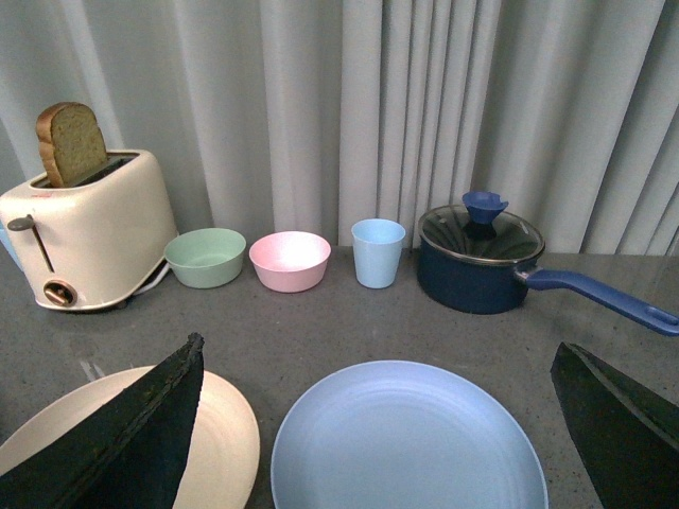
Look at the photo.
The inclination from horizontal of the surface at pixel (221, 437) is 23°.
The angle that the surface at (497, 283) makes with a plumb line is 5°.
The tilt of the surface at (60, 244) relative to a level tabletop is 89°.
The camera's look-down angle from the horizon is 29°.
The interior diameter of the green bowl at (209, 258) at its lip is 107mm.
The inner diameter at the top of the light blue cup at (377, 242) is 67mm.
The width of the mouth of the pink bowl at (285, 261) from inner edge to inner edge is 107mm.
